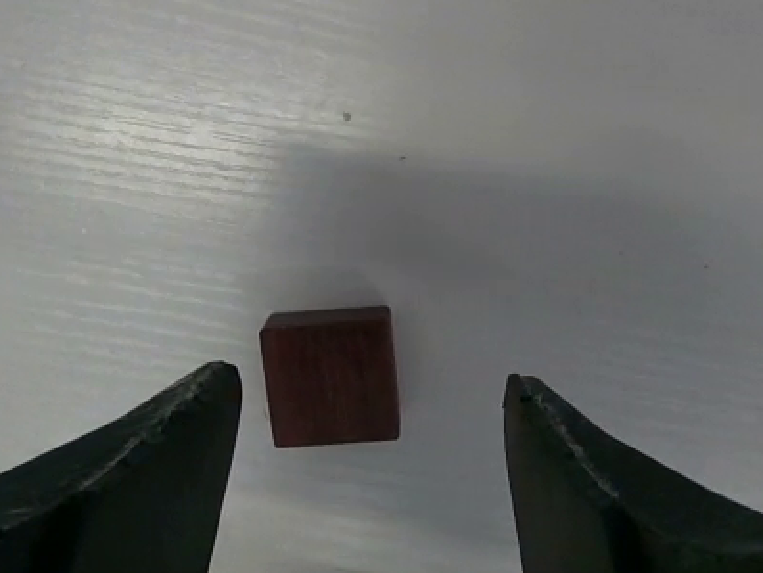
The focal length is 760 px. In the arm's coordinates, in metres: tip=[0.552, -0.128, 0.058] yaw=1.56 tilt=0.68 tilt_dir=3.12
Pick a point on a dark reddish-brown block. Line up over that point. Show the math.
Dark reddish-brown block: pixel (330, 363)
Spot straight below the gripper: (369, 353)
Offset right in the image ≈ -0.009 m
Offset up in the image ≈ -0.002 m
Image right, in the arm's axes = (cos(yaw), sin(yaw)) = (cos(1.56), sin(1.56)) = (0.011, 1.000)
Image up, in the arm's axes = (-sin(yaw), cos(yaw)) = (-1.000, 0.011)
Move = offset right × image right + offset up × image up = -0.009 × (0.011, 1.000) + (-0.002) × (-1.000, 0.011) = (0.002, -0.009) m
Goal = tip + move = (0.552, -0.128) + (0.002, -0.009) = (0.554, -0.137) m
Distance to move = √(0.002² + (-0.009)²) = 0.009 m
Lined up already (within 0.02 m)? 0.009 < 0.02, so yes
